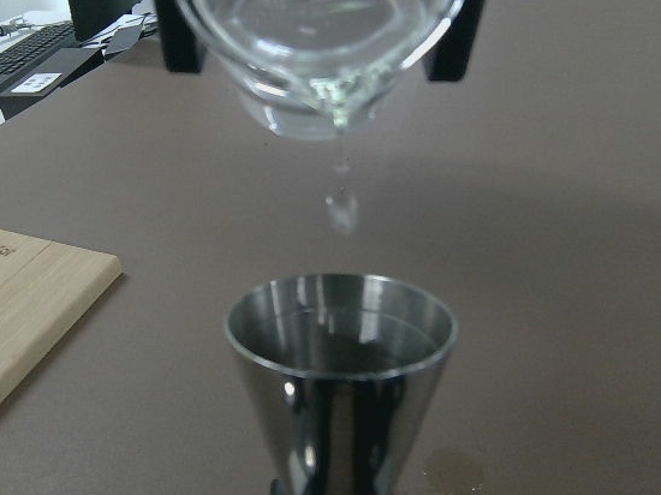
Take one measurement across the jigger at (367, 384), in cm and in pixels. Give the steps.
Real size ≈ 4.0 cm
Edges: (245, 384), (438, 384)
Size in the image = 438 − 245 = 193 px
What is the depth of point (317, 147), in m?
0.603
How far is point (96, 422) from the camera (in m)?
0.331
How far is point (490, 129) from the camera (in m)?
0.617
